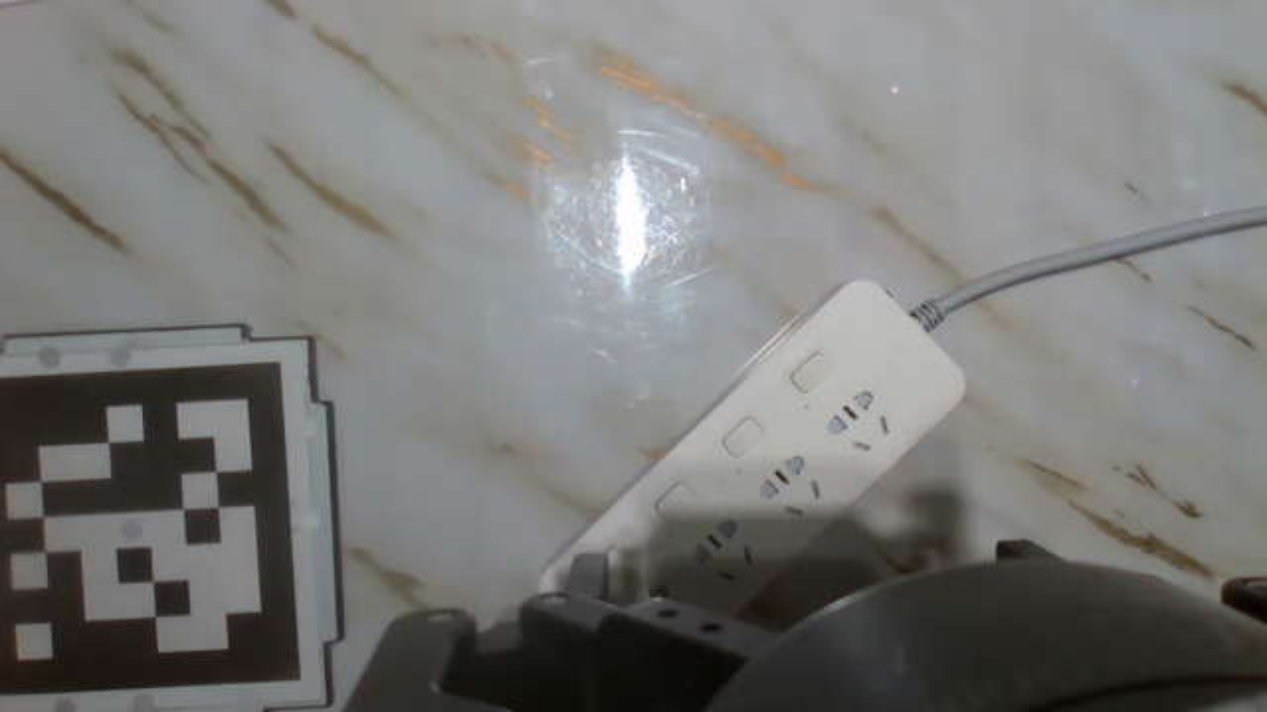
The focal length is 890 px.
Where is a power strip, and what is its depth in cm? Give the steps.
Location: (852, 384)
Opposite edges: (629, 594), (917, 323)
Size in the image = sqrt((917 - 629)**2 + (594 - 323)**2) = 395 px
Real size ~ 17.9 cm
Depth = focal length * real size / size in the image = 890 * 17.9 / 395 = 40.3 cm
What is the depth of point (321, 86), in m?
0.43
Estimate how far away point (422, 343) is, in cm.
43.0
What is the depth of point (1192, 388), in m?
0.43
